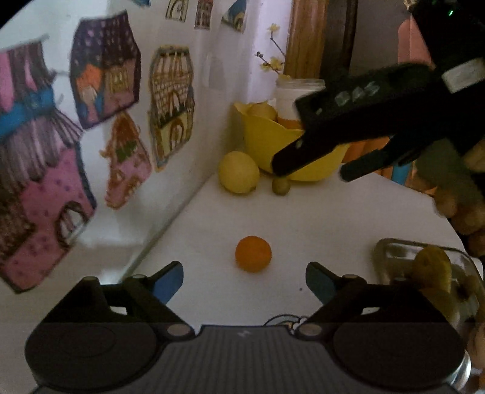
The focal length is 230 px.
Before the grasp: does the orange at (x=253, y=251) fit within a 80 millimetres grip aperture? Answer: Yes
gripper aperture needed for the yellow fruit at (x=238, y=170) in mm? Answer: 54
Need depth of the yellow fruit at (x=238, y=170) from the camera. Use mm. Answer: 284
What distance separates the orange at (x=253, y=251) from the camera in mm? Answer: 195
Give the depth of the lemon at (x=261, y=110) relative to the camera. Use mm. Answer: 336
